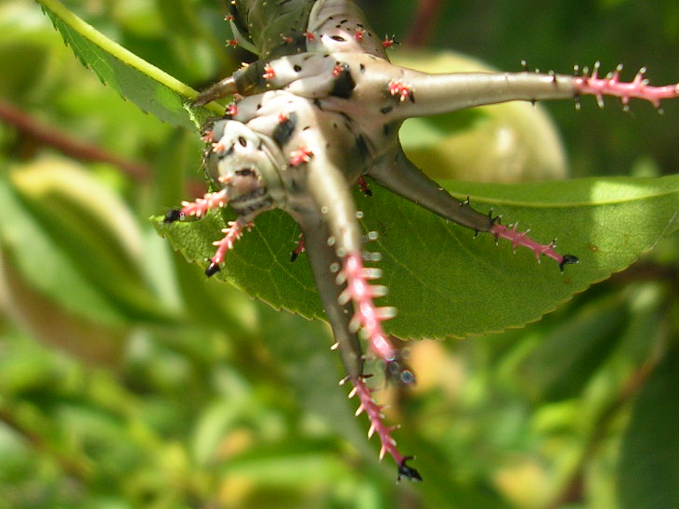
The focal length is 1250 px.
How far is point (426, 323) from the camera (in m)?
0.111
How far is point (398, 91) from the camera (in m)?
0.099
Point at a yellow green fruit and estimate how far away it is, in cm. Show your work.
Position in the image: (480, 136)
Opposite edges: (395, 61), (564, 171)
Size in pixels = √((564 - 395)² + (171 - 61)²) = 202 px
True size ≈ 2.8 cm
Distance = focal length × true size / size in pixels = 1250 × 2.8 / 202 = 17.3 cm
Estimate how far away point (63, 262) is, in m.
0.202
